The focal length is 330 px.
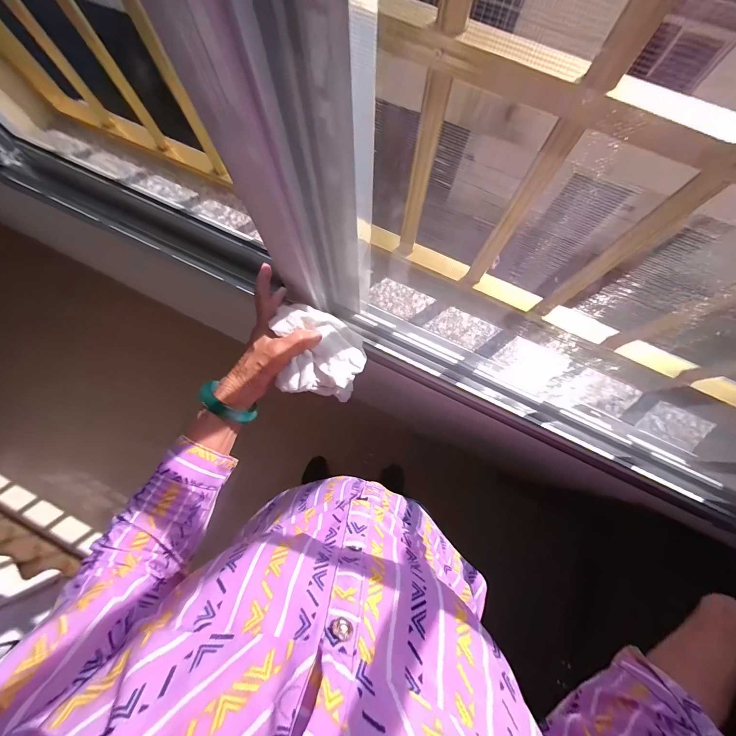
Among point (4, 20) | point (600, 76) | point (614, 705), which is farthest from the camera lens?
point (4, 20)

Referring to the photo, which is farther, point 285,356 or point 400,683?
point 285,356

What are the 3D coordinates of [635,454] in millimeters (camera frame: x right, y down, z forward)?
(340, 110, 418)

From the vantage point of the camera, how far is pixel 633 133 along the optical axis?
35.4 centimetres

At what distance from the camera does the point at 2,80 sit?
54.2 centimetres

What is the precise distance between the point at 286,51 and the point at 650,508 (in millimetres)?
713

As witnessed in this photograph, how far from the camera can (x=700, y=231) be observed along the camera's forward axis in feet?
1.319

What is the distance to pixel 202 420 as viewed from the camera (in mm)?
334

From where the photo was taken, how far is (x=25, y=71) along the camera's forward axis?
55.1 cm

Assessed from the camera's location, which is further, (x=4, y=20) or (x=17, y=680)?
(x=4, y=20)

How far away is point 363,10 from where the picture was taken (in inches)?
6.32

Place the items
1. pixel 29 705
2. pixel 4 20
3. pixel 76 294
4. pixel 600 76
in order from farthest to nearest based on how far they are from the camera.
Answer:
1. pixel 76 294
2. pixel 4 20
3. pixel 600 76
4. pixel 29 705

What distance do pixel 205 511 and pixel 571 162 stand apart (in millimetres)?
589

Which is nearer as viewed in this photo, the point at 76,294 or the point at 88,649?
the point at 88,649

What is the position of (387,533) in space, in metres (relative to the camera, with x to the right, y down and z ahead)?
(0.018, 0.155, 0.307)

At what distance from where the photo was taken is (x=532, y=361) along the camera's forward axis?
0.546 metres

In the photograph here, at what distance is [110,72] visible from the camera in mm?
472

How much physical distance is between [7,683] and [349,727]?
0.612 ft

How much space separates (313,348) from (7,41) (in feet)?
2.455

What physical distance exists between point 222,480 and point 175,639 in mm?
180

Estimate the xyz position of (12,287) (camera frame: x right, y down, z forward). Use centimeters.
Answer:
(-122.1, -27.6, 111.4)

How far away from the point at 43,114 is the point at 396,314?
2.500 ft

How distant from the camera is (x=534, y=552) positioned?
649 millimetres
